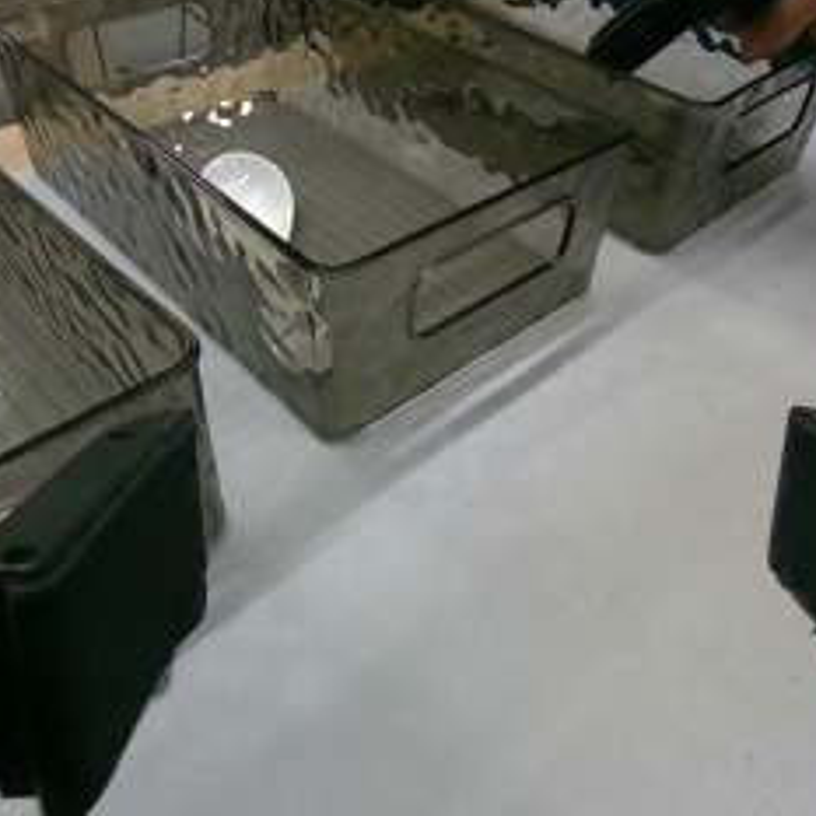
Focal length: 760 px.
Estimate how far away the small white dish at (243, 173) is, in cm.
36.8
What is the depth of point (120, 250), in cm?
34.3
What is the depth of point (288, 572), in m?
0.233
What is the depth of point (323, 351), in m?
0.239
